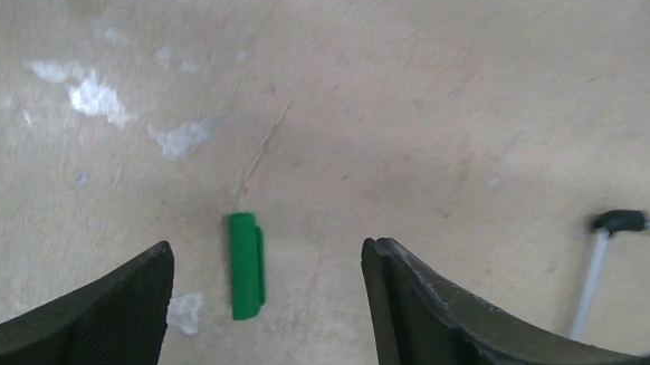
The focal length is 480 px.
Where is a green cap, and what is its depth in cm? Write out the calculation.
Location: (248, 285)
Opposite edges: (244, 213), (249, 317)
Apparent size = √((249 − 244)² + (317 − 213)²) = 104 px
Physical size ≈ 4.3 cm
Distance = focal length × physical size / apparent size = 480 × 4.3 / 104 = 19.8 cm
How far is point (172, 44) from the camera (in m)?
0.186
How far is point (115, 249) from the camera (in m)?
0.187
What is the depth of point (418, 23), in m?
0.208
